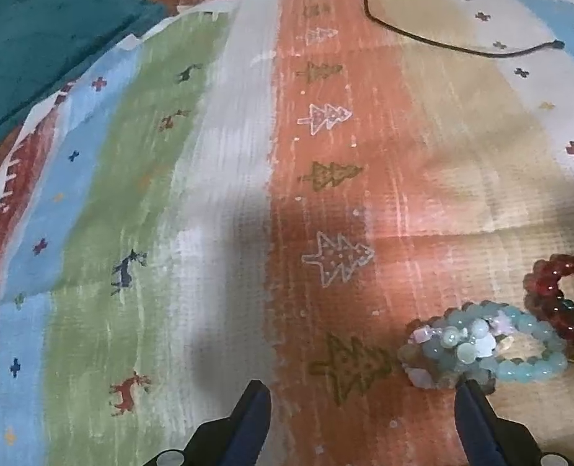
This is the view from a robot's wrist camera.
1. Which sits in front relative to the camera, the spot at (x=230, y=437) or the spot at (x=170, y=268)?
the spot at (x=230, y=437)
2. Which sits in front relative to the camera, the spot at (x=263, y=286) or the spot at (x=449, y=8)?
the spot at (x=263, y=286)
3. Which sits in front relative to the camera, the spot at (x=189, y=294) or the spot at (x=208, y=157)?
the spot at (x=189, y=294)
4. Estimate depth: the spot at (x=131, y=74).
41.8 centimetres
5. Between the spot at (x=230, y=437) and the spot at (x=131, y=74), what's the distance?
45.4 centimetres
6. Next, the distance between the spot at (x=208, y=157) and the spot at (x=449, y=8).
32.8 centimetres
